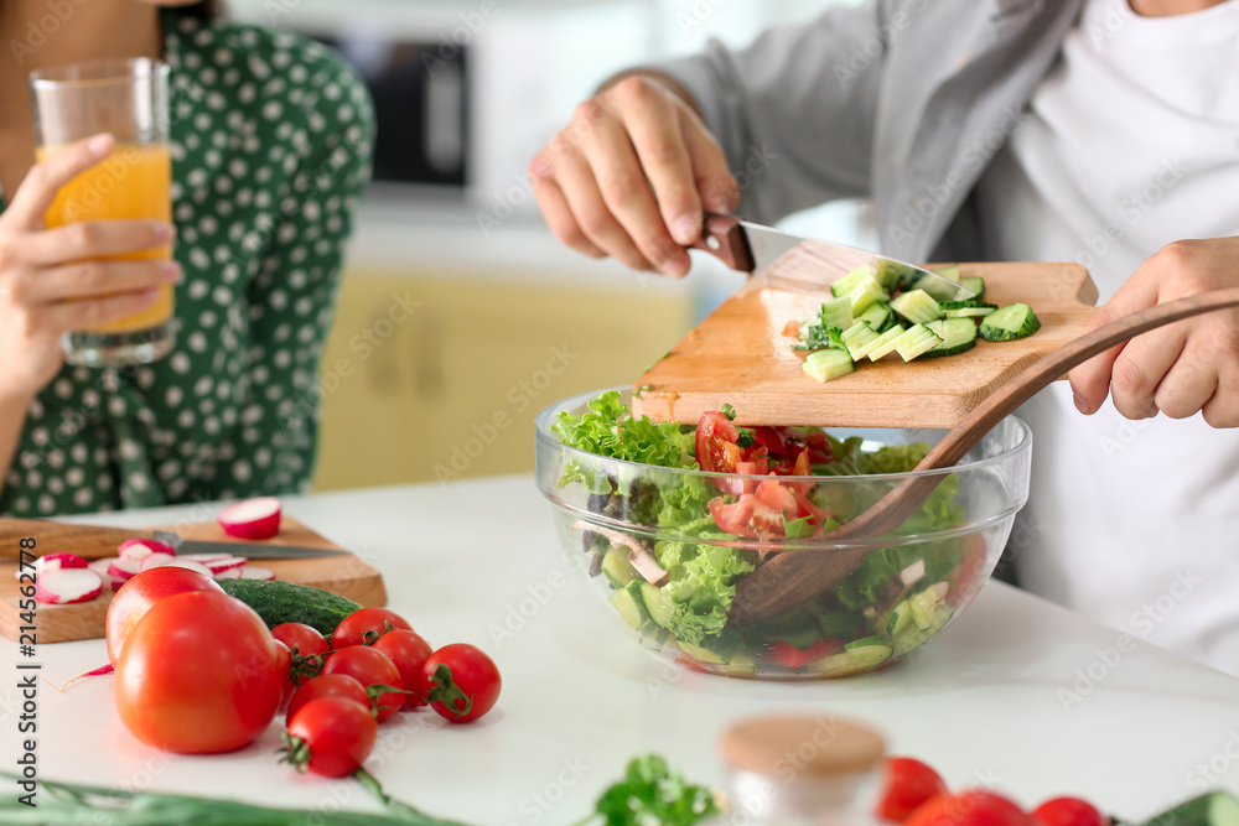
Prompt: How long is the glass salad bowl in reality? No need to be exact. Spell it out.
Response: nine inches

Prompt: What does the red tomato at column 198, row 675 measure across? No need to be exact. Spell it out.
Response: three inches

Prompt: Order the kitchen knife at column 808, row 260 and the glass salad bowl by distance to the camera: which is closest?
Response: the glass salad bowl

